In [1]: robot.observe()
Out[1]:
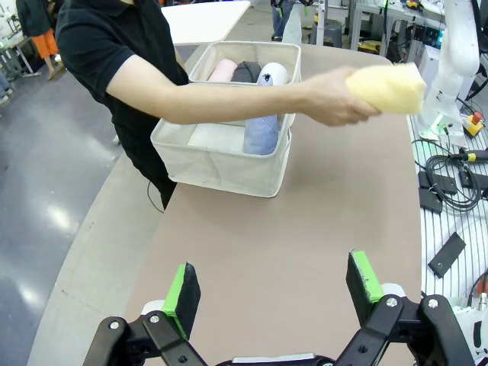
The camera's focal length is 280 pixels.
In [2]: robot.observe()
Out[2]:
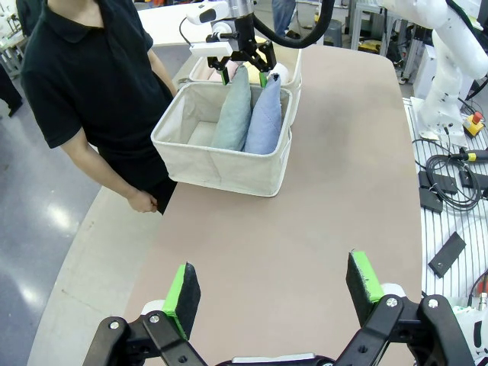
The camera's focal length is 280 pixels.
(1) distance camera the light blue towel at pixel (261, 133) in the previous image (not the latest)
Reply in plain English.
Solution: It's 1.9 feet away.
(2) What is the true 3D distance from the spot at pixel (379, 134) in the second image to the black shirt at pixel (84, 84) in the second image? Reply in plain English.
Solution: Around 2.6 feet.
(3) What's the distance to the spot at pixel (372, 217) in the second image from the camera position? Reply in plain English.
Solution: 1.9 feet from the camera.
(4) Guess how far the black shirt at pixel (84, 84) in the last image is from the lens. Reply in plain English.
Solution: The black shirt at pixel (84, 84) in the last image sits about 1.8 feet away.
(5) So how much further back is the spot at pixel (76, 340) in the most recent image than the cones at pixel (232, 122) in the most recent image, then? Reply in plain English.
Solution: Roughly 2.0 feet farther from the camera.
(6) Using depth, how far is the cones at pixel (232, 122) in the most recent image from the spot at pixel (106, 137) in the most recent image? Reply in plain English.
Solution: I'd say 1.2 feet.
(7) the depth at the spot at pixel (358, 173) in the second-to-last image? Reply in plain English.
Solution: Roughly 2.1 feet from the viewpoint.
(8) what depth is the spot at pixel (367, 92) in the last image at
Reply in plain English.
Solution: 2.6 feet.
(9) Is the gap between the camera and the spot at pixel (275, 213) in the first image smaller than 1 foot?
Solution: no
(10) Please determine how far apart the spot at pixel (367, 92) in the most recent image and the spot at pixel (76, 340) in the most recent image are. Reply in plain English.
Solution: Best guess: 6.2 feet.
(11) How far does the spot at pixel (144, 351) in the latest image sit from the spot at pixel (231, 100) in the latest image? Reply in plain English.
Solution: Close to 1.9 feet.
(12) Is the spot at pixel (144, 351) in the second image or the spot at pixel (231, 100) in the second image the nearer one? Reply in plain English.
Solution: That would be the spot at pixel (144, 351) in the second image.
